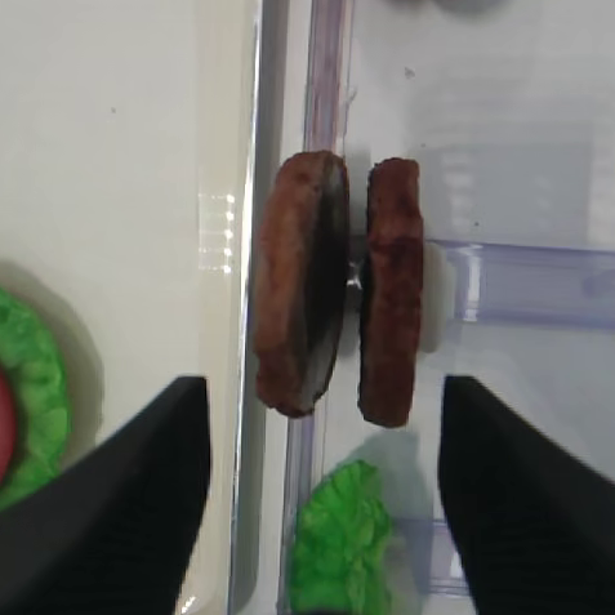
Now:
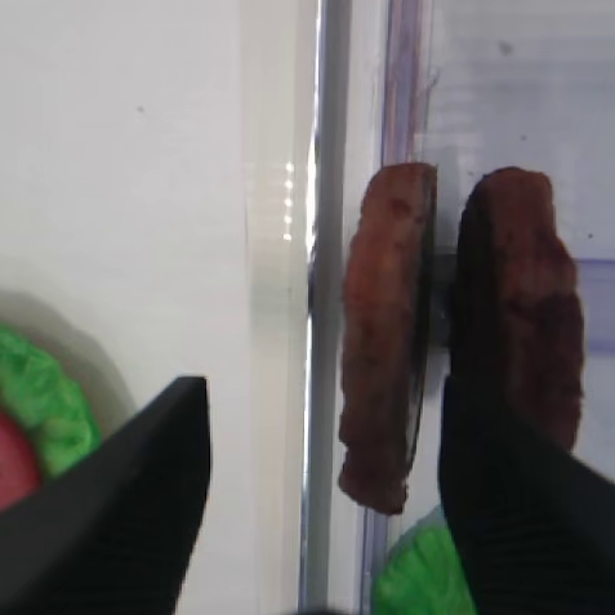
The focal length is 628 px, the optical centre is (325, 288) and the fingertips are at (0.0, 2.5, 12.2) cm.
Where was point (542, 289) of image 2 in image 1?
[395, 233]
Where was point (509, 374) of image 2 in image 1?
[372, 296]
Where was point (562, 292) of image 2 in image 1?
[409, 236]
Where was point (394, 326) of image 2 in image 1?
[291, 260]
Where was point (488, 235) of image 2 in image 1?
[370, 204]
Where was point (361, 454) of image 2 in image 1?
[267, 360]
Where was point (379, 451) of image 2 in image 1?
[280, 357]
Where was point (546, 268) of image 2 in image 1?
[400, 220]
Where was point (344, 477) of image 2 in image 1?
[256, 383]
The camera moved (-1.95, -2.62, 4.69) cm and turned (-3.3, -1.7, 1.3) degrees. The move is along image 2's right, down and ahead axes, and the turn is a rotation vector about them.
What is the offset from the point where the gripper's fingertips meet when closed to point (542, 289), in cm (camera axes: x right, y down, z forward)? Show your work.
Match in image 1: (395, 233)
Lens distortion: small
Without the rotation = (395, 233) rotated by (3.3, 1.7, -1.3) degrees = (413, 194)
Shift in x = 413 - 542 = -129 px
Pixels from centre = 413 - 325 = 88 px
Depth = (focal length * move right - pixels from centre * move ahead) / shift = (628 * (-1.95) - 88 * 4.69) / (-129) = (-1224.6 - 412.72) / (-129) = -1637.32 / (-129) = 12.7 cm
Right of the camera = (x - centre x) * depth / focal length = (542 - 325) * 12.7 / 628 = 4.4 cm
Down from the camera = (y - centre y) * depth / focal length = (289 - 288) * 12.7 / 628 = 0.0 cm
From the fingertips = (right, down, depth) - fingertips = (4.4, 0.0, 12.7) - (0.0, 2.5, 12.2) = (4.4, -2.5, 0.5) cm
Between the fingers? no
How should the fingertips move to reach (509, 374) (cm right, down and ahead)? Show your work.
Match in image 1: (372, 296)
Lens distortion: small
Without the rotation = (372, 296) rotated by (3.3, 1.7, -1.3) degrees = (391, 258)
Shift in x = 391 - 509 = -118 px
Pixels from centre = 391 - 325 = 66 px
Depth = (focal length * move right - pixels from centre * move ahead) / shift = (628 * (-1.95) - 66 * 4.69) / (-118) = (-1224.6 - 309.54) / (-118) = -1534.14 / (-118) = 13.0 cm
Right of the camera = (x - centre x) * depth / focal length = (509 - 325) * 13.0 / 628 = 3.8 cm
Down from the camera = (y - centre y) * depth / focal length = (374 - 288) * 13.0 / 628 = 1.8 cm
From the fingertips = (right, down, depth) - fingertips = (3.8, 1.8, 13.0) - (0.0, 2.5, 12.2) = (3.8, -0.7, 0.8) cm
Between the fingers? maybe
